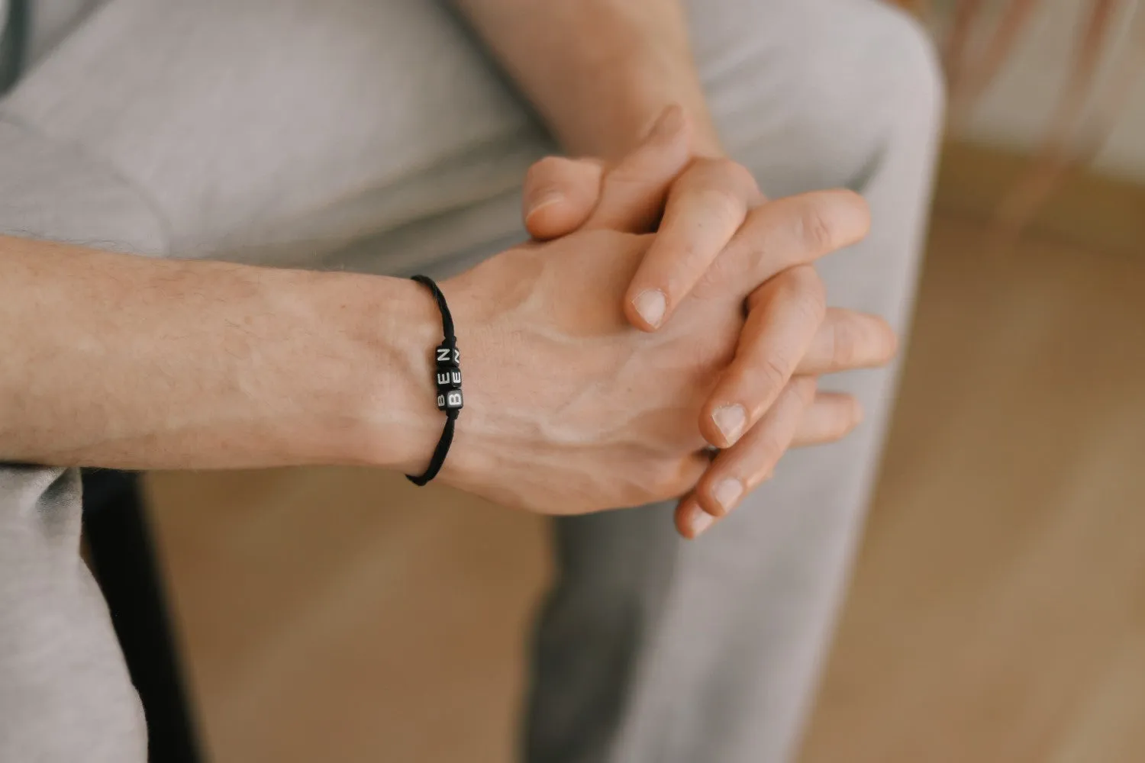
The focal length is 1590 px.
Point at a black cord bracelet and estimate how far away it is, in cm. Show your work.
Pixel: (444, 383)
Opposite edges: (433, 281), (433, 477)
Apparent size = 477 - 281 = 196 px
Real size ~ 6.2 cm
Distance from the camera = focal length * real size / apparent size = 1590 * 6.2 / 196 = 50.3 cm
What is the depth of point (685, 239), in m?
0.514
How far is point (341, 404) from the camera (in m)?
0.492
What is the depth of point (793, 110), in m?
0.609
